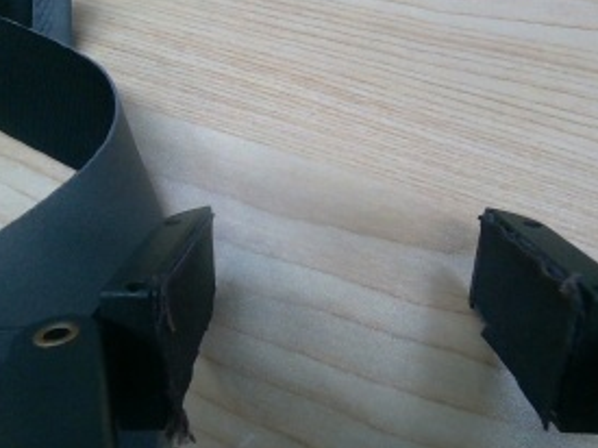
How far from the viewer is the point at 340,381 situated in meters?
0.100

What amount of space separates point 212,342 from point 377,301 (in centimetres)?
3.8

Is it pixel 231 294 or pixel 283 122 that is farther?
pixel 283 122

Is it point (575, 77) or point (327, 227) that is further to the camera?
point (575, 77)

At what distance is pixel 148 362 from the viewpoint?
6.6cm

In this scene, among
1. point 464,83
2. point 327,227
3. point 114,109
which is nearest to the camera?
point 114,109

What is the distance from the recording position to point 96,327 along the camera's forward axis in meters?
0.062

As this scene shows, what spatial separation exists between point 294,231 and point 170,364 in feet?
0.183

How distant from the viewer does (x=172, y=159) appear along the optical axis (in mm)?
128

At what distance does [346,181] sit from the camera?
12.5 cm

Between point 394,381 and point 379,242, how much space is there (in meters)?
0.033

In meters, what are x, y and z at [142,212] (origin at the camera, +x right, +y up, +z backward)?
(-0.031, 0.002, -0.094)

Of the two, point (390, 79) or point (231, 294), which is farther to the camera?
point (390, 79)

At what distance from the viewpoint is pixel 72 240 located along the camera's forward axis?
3.14 inches

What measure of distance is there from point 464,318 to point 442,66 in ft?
0.265

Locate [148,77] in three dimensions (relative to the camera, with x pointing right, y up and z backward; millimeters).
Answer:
(-46, 45, -143)

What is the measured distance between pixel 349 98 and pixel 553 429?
0.097 metres

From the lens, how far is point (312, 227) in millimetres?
118

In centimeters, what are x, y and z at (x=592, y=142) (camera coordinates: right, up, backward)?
(8.2, 2.3, -13.2)

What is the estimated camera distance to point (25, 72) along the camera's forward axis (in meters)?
0.121

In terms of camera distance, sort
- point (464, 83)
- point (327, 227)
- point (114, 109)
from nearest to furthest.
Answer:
point (114, 109)
point (327, 227)
point (464, 83)

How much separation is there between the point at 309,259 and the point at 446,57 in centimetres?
8.2

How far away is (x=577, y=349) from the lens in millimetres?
65
